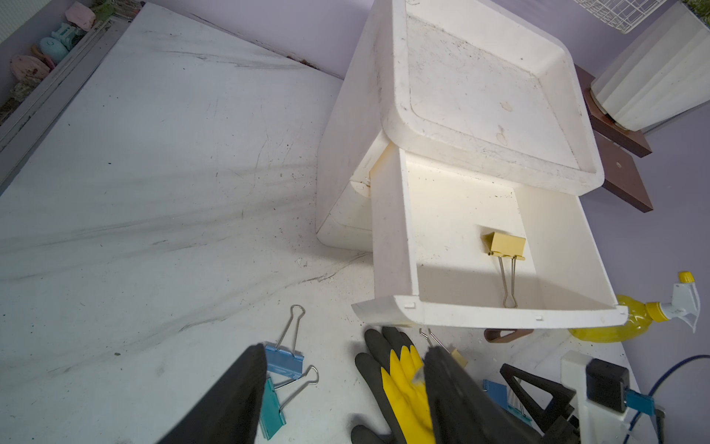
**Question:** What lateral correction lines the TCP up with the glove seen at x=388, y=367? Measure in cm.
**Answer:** right: 5.3 centimetres

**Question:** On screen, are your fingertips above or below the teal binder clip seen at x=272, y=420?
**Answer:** above

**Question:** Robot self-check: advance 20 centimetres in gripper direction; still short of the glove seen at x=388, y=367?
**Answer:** no

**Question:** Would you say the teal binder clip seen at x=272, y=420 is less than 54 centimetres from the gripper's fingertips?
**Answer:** yes

